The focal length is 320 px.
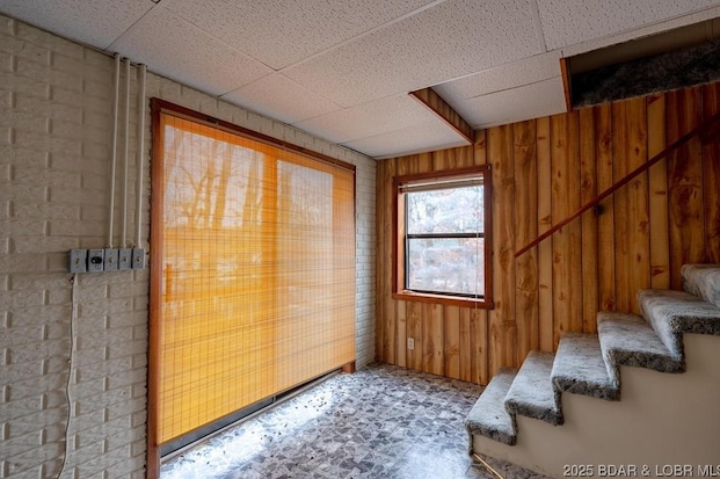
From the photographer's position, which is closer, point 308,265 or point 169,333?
point 169,333

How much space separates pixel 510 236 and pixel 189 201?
8.44 ft

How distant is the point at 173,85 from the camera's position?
1.99 meters

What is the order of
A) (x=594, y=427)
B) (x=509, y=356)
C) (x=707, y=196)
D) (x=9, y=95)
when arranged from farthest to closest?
(x=509, y=356)
(x=707, y=196)
(x=594, y=427)
(x=9, y=95)

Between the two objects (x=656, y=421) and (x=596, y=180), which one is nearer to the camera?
(x=656, y=421)

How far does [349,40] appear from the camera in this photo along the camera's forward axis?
1.60m

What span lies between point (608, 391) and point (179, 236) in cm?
257

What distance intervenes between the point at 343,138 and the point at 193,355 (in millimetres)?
2157

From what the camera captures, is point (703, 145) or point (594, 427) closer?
point (594, 427)

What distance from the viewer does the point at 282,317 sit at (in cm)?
264

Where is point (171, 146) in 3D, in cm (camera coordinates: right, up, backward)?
(-115, 57, -197)

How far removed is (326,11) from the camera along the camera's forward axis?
140cm

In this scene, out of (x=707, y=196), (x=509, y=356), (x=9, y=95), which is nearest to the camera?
(x=9, y=95)

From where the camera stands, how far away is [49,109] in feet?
5.02

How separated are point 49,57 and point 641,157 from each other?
12.0ft

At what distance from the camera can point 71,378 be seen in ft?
5.15

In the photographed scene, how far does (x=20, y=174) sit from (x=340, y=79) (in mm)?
1655

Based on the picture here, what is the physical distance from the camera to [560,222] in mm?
2647

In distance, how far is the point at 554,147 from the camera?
2.69 metres

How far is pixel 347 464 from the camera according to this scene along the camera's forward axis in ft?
6.36

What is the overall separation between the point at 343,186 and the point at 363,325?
1512mm

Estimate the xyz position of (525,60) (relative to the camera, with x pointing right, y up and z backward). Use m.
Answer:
(0.94, 1.01, -1.84)

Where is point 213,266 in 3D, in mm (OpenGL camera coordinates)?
(-973, -177, -2158)
